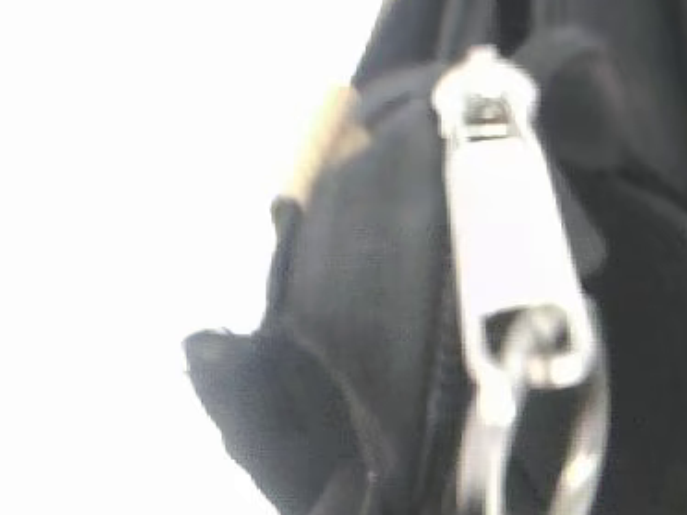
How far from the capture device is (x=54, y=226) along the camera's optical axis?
343mm

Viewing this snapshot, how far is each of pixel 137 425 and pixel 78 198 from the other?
0.10 m

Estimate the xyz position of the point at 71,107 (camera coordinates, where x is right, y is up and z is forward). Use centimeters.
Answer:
(-10.6, 5.9, 37.0)

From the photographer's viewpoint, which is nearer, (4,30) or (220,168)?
(220,168)

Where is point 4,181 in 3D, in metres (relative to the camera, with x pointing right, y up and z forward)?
(-0.128, 0.028, 0.358)

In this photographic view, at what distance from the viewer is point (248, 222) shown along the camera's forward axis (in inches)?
12.74

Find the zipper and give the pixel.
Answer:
(514, 301)

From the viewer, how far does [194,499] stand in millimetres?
278

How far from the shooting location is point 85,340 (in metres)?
0.32

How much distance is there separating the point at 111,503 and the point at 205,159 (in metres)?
0.13

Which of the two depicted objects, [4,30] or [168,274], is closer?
[168,274]

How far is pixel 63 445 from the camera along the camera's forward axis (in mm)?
297

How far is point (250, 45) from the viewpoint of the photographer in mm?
365

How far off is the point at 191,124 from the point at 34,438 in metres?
0.13

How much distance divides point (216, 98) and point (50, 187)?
70 millimetres

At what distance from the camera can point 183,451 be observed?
0.938ft

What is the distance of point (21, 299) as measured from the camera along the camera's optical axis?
1.080 ft
